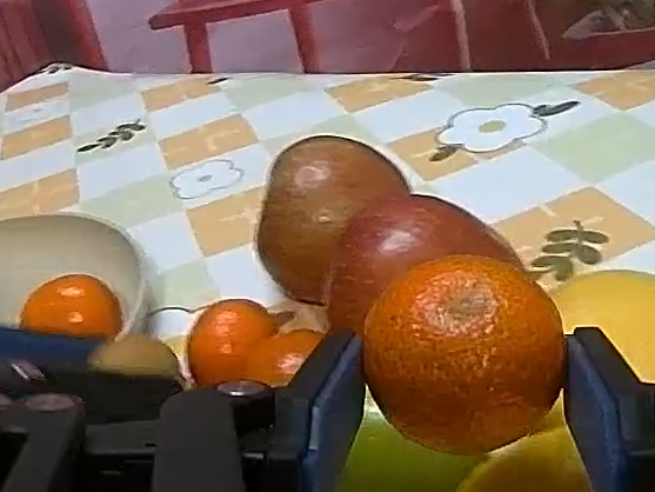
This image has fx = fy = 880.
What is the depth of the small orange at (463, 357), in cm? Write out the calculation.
Real size ≈ 3.2 cm
Endpoints: (463, 256), (463, 453)
Apparent size = 453 - 256 = 197 px
Distance from the camera = focal length * real size / apparent size = 880 * 3.2 / 197 = 14.3 cm
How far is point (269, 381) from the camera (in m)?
0.26
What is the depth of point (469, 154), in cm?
43.5
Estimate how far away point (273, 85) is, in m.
0.58
